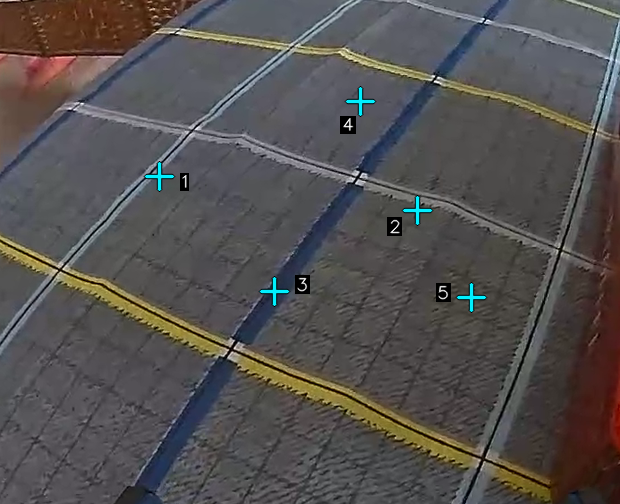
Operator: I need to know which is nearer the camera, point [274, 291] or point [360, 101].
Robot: Point [274, 291]
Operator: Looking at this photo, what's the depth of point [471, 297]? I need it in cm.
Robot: ~21.5 centimetres
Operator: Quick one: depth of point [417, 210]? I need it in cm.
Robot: ~24.8 centimetres
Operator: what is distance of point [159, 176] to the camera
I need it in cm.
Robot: ~27.9 centimetres
